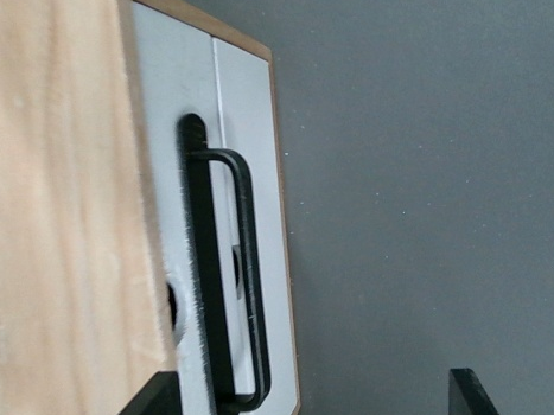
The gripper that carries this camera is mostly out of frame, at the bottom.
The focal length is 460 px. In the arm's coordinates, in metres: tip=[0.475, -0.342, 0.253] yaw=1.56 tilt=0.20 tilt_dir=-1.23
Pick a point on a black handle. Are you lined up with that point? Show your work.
Black handle: pixel (227, 404)
Spot straight below the gripper: (389, 249)
Offset right in the picture ≈ -0.088 m
Offset up in the picture ≈ -0.070 m
Picture right, in the arm's axes = (cos(yaw), sin(yaw)) = (cos(1.56), sin(1.56)) = (0.011, 1.000)
Picture up, in the arm's axes = (-sin(yaw), cos(yaw)) = (-1.000, 0.011)
Move = offset right · picture right + offset up · picture up = -0.088 · (0.011, 1.000) + (-0.070) · (-1.000, 0.011) = (0.069, -0.089) m
Goal = tip + move = (0.475, -0.342) + (0.069, -0.089) = (0.544, -0.431) m
Length of the move = √(0.069² + (-0.089)²) = 0.113 m
Lined up (within 0.02 m)? 0.113 ≥ 0.02, so no
